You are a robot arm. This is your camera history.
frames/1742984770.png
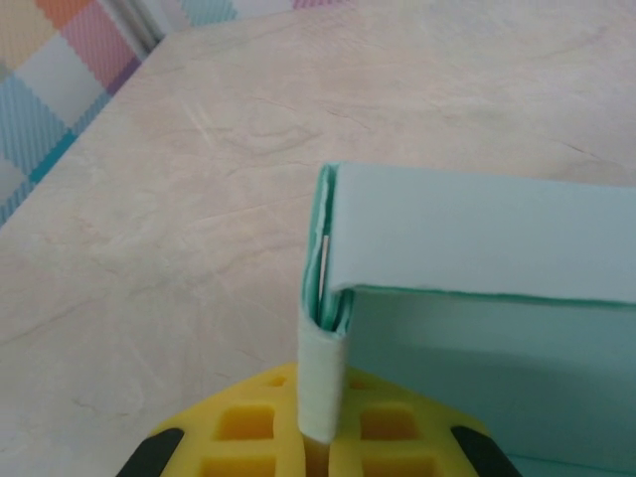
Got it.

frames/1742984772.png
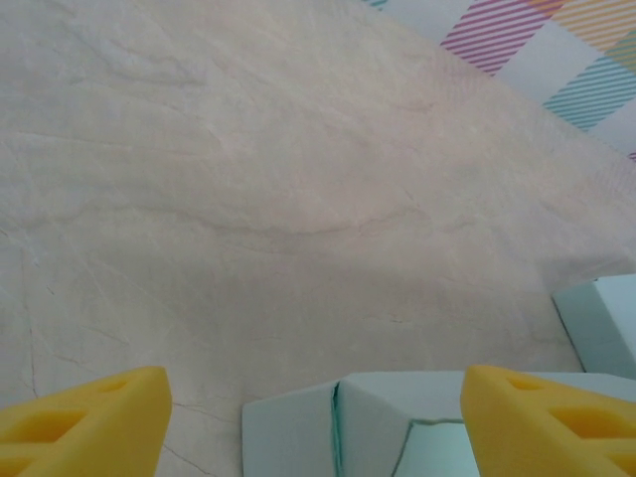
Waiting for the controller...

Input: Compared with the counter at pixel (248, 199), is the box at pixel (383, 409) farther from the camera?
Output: No.
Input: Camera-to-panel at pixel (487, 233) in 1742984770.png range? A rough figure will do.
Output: About 6 cm.
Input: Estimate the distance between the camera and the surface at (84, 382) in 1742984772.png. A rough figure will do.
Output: About 18 cm.
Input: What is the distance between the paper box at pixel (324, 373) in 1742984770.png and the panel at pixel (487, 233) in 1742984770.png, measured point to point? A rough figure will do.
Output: About 3 cm.
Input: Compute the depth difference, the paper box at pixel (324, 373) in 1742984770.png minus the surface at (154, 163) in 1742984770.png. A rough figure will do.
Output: About -33 cm.
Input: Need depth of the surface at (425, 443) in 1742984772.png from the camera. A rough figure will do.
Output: About 11 cm.
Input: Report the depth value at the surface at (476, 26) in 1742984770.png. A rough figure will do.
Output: About 36 cm.
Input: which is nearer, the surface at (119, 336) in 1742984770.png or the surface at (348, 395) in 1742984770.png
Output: The surface at (348, 395) in 1742984770.png.
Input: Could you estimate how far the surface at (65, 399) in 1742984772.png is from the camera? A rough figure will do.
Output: About 7 cm.
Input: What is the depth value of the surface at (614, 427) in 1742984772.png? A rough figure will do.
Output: About 7 cm.
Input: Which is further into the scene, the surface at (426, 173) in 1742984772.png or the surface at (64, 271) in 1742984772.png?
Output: The surface at (426, 173) in 1742984772.png.
